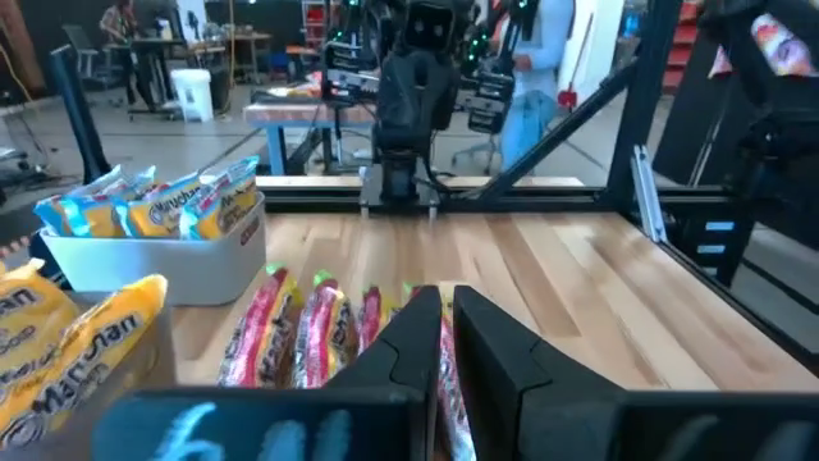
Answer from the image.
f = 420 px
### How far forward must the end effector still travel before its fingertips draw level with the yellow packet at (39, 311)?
Approximately 15.3 centimetres

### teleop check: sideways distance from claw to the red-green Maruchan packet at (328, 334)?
5.8 centimetres left

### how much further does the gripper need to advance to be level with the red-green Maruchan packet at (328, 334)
Approximately 10.5 centimetres

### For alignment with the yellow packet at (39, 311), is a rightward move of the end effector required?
No

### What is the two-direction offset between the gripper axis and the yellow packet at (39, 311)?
27.1 centimetres left; 9.3 centimetres down

